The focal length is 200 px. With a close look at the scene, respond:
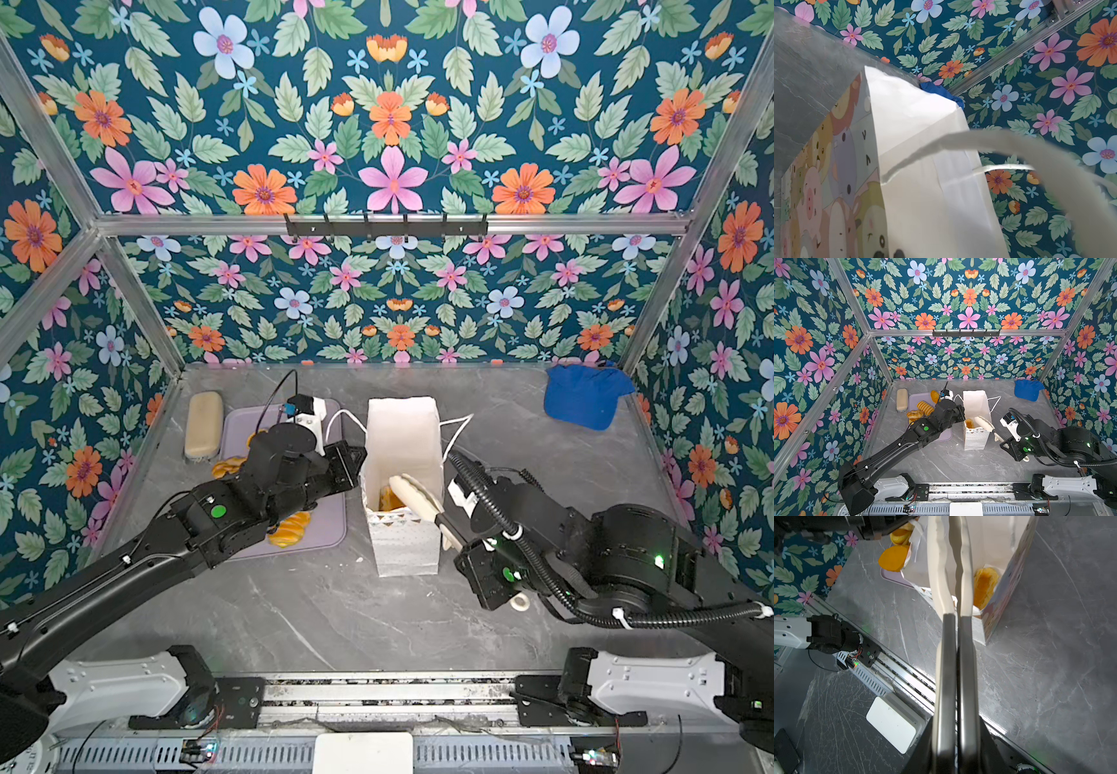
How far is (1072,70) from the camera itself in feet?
2.265

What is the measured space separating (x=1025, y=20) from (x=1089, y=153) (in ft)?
1.285

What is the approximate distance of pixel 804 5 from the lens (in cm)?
40.7

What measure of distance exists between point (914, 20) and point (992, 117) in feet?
1.365

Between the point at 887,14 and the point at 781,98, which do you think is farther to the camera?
the point at 887,14

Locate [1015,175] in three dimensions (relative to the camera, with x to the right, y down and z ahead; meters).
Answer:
(0.216, 0.144, 0.717)

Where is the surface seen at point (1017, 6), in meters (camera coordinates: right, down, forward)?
(0.180, -0.308, 0.644)

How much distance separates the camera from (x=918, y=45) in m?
0.629

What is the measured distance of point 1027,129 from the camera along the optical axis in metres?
0.722

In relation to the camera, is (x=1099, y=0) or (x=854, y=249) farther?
(x=1099, y=0)

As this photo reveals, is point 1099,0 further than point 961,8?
Yes

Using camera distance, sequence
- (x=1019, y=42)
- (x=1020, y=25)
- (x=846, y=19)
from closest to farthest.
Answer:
(x=846, y=19), (x=1020, y=25), (x=1019, y=42)

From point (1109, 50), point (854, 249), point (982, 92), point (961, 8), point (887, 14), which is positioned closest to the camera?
point (854, 249)

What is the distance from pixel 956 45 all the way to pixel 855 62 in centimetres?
33.5

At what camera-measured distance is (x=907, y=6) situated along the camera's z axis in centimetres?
51.6

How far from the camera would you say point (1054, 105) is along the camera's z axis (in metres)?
0.696

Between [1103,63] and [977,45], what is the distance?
317 millimetres

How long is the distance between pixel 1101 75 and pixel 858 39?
0.644 m

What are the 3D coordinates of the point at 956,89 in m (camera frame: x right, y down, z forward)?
(0.033, -0.151, 0.874)

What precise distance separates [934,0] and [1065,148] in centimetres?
51.6

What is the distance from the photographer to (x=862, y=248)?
86mm

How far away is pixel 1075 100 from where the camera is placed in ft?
2.201

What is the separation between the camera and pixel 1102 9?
2.234 feet
